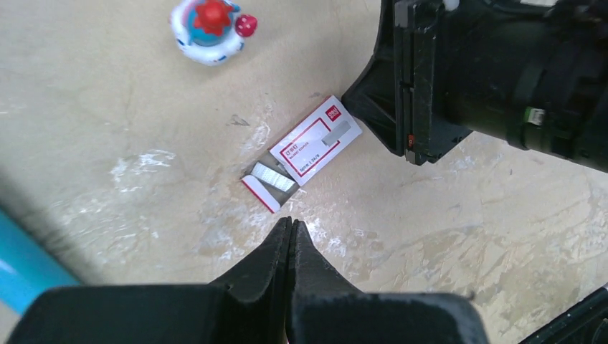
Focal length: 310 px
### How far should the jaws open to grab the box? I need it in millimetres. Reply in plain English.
To fit around the box, the fingers should spread 38 mm.

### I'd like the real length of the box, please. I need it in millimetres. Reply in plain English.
The longest measurement of the box is around 100 mm.

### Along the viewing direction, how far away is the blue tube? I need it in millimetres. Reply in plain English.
From the look of it, the blue tube is 193 mm from the camera.

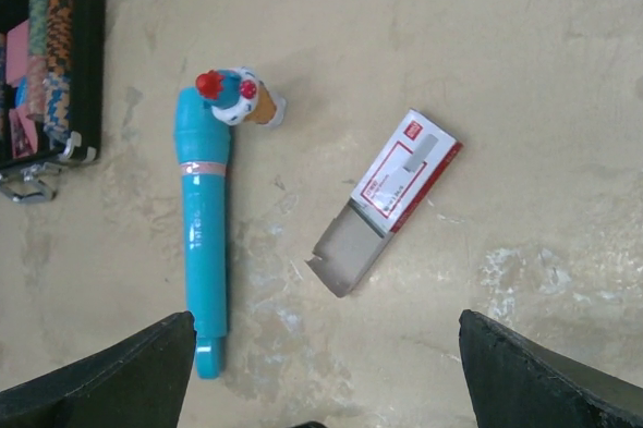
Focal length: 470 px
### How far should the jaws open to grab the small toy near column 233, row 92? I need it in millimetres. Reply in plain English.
To fit around the small toy near column 233, row 92, the fingers should spread 37 mm.

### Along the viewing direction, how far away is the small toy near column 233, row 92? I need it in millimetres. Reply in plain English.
From the look of it, the small toy near column 233, row 92 is 319 mm from the camera.

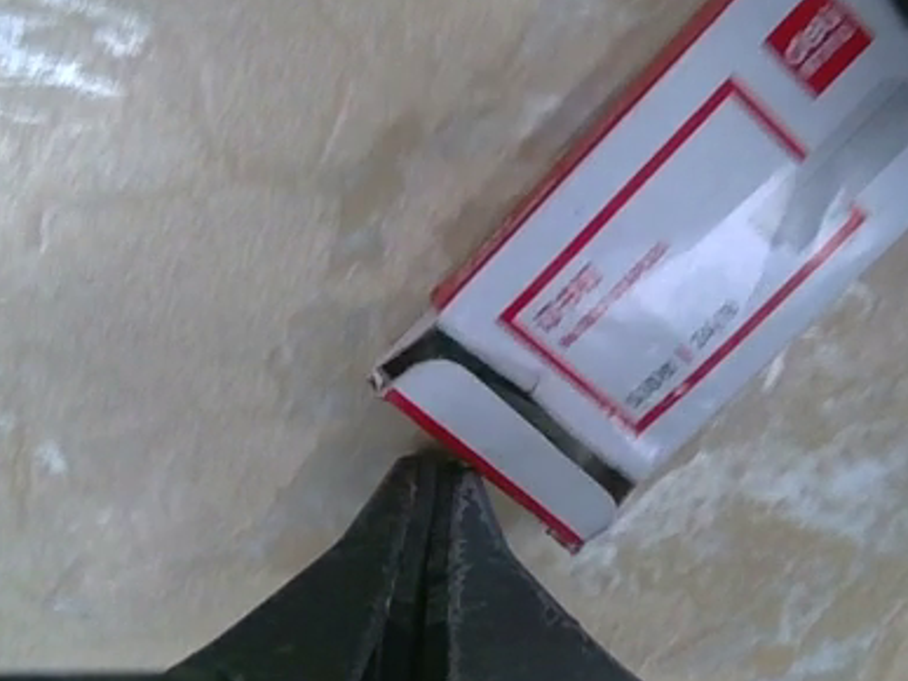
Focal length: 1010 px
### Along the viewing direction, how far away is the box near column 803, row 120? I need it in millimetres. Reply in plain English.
From the look of it, the box near column 803, row 120 is 127 mm from the camera.

